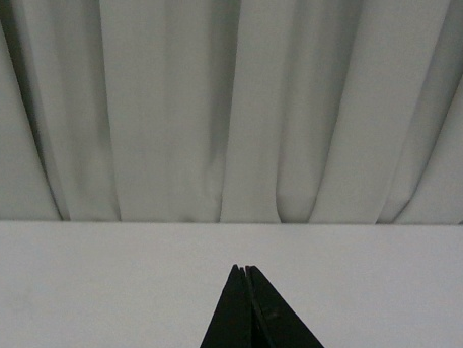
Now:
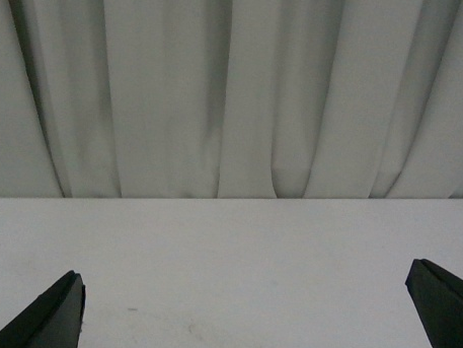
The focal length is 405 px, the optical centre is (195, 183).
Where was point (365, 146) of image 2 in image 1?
[374, 174]
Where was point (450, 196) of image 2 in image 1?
[460, 222]
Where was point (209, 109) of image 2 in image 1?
[211, 135]
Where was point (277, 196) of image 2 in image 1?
[281, 221]
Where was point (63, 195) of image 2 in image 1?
[61, 218]
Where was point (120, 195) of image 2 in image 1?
[119, 219]
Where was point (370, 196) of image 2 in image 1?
[377, 221]
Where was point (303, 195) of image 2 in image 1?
[308, 220]
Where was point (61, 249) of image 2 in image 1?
[58, 280]
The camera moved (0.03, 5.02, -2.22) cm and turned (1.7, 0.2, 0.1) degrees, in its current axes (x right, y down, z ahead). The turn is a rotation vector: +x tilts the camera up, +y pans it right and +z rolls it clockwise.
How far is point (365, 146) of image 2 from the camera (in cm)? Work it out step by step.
Same point in image 1: (374, 174)
Lens distortion: small
With the camera's turn undone = (374, 174) rotated by (-1.7, -0.2, -0.1) degrees = (372, 186)
Parallax in y = 186 − 146 = 40 px
Pixels from centre = 186 − 183 = 3 px
Depth = (focal length × move down − pixels from centre × move ahead) / parallax = (405 × 5.02 − 3 × (-2.22)) / 40 = (2033.1 − (-6.66)) / 40 = 2039.76 / 40 = 51.0 cm
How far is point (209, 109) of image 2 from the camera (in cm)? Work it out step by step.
Same point in image 1: (211, 135)
Lens distortion: small
With the camera's turn undone = (211, 135) rotated by (-1.7, -0.2, -0.1) degrees = (209, 147)
Parallax in y = 147 − 109 = 38 px
Pixels from centre = 147 − 183 = -36 px
Depth = (focal length × move down − pixels from centre × move ahead) / parallax = (405 × 5.02 − (-36) × (-2.22)) / 38 = (2033.1 − 79.92) / 38 = 1953.18 / 38 = 51.4 cm
